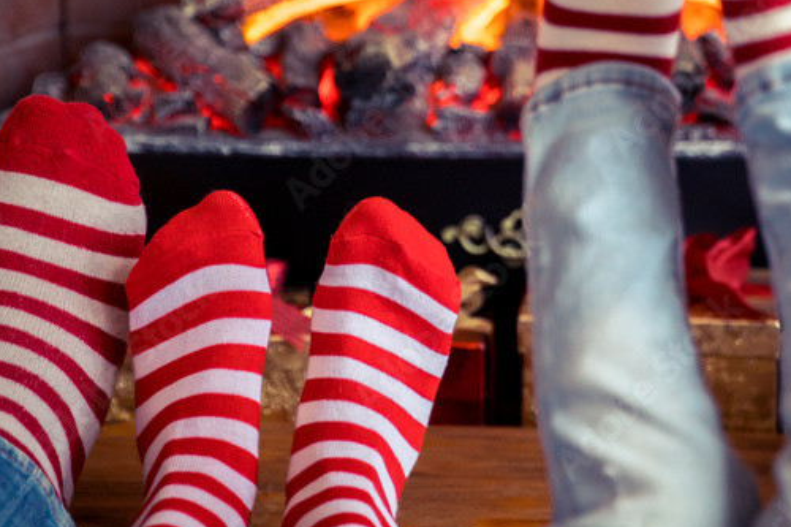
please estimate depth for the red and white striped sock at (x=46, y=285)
About 127 cm.
